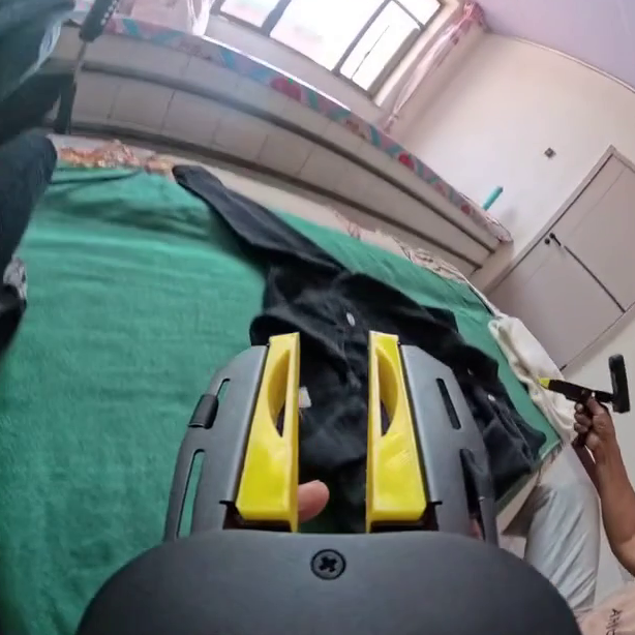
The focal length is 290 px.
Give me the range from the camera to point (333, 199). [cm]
Close to 146.6 centimeters.
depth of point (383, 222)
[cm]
The camera is 172.6 centimeters from point (383, 222).
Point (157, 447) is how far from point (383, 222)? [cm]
Around 175.0 centimeters.
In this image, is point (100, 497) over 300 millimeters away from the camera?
no
